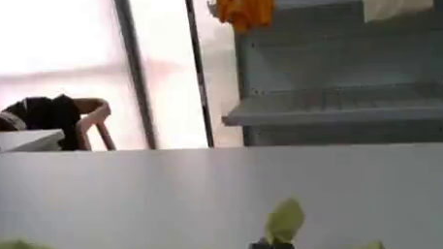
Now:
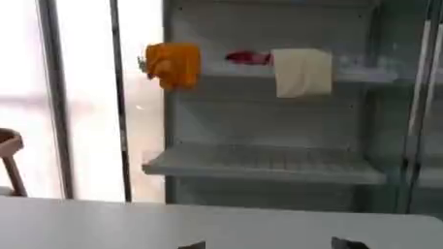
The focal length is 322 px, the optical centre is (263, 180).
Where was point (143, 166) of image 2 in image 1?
[223, 117]
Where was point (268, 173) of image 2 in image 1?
[356, 114]
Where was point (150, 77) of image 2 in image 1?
[223, 21]
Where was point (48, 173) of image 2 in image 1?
[135, 137]
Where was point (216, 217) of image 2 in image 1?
[318, 156]
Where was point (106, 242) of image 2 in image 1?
[208, 185]
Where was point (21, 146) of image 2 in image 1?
[109, 112]
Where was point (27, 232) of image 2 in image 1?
[131, 179]
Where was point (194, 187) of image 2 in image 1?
[272, 138]
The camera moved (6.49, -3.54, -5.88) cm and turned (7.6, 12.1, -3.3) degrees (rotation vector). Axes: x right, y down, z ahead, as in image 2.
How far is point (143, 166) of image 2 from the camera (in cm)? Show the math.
Same point in image 1: (223, 117)
Lens distortion: small
Corrected for the turn = (223, 117) rotated by (-7.6, -12.1, 3.3) degrees = (155, 154)
Parallax in x = 155 - 143 = 12 px
Pixels from centre = 155 - 263 = -108 px
Depth = (focal length · move right - pixels from centre · move ahead) / parallax = (322 · 6.49 - (-108) · (-5.88)) / 12 = (2089.78 - 635.04) / 12 = 1454.74 / 12 = 121.2 cm
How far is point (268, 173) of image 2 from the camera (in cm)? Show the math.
Same point in image 1: (356, 114)
Lens distortion: small
Corrected for the turn = (356, 114) rotated by (-7.6, -12.1, 3.3) degrees = (287, 163)
Parallax in x = 287 - 268 = 19 px
Pixels from centre = 287 - 263 = 24 px
Depth = (focal length · move right - pixels from centre · move ahead) / parallax = (322 · 6.49 - 24 · (-5.88)) / 19 = (2089.78 - (-141.12)) / 19 = 2230.9 / 19 = 117.4 cm
